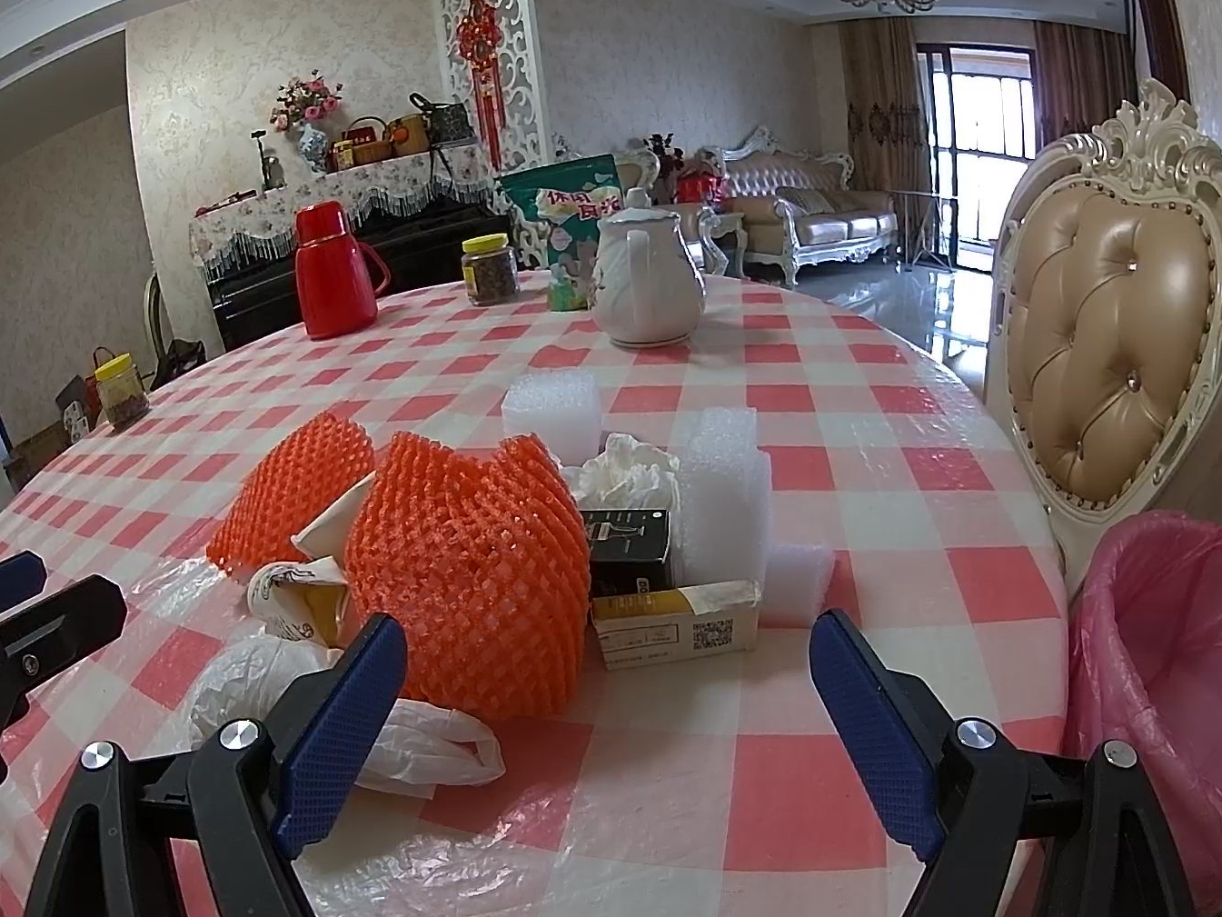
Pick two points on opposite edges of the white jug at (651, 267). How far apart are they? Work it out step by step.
Physical size ~ 10.7 cm
Edges: (595, 267), (696, 267)
Size in the image = 696 - 595 = 101 px
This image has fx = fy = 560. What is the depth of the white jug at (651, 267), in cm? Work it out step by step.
Depth = focal length * physical size / size in the image = 560 * 10.7 / 101 = 59.3 cm
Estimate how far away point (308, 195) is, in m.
2.13
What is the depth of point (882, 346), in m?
0.54
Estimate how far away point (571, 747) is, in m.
0.20
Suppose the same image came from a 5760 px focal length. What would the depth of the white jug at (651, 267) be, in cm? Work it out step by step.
Depth = focal length * physical size / size in the image = 5760 * 10.7 / 101 = 610.2 cm
